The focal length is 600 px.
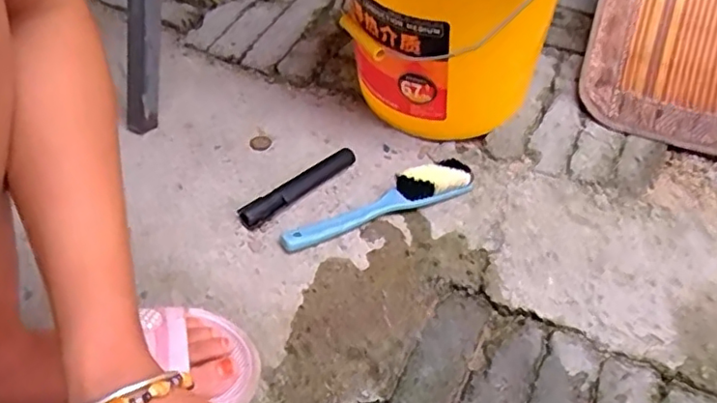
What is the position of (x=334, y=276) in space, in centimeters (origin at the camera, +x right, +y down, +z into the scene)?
(-2.3, 7.4, 59.6)

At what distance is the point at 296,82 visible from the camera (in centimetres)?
83.2

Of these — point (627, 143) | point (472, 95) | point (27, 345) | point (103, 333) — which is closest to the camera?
point (103, 333)

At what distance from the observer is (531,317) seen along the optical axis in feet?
1.887

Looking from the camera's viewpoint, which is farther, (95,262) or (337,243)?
(337,243)

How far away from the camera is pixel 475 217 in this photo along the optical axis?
663 mm

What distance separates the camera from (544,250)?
2.072ft

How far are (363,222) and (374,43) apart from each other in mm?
202

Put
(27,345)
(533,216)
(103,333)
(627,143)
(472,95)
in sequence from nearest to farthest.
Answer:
(103,333) → (27,345) → (533,216) → (627,143) → (472,95)

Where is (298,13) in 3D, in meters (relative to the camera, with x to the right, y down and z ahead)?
(-0.091, -0.286, 0.924)

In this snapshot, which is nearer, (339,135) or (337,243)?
(337,243)

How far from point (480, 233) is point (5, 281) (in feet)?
1.453

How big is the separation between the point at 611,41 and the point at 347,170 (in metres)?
0.415

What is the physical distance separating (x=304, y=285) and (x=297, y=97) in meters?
0.317

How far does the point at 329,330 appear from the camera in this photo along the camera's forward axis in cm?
54.9

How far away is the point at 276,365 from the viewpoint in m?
0.519

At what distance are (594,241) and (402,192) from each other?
21.4cm

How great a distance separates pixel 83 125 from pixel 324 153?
1.416 feet

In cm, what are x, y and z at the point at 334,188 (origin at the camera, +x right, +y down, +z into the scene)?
(-2.6, -1.4, 68.5)

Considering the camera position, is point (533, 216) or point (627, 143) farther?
point (627, 143)

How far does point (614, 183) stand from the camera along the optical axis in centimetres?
70.6

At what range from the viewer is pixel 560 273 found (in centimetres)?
61.1

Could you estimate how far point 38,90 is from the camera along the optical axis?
30.5 centimetres
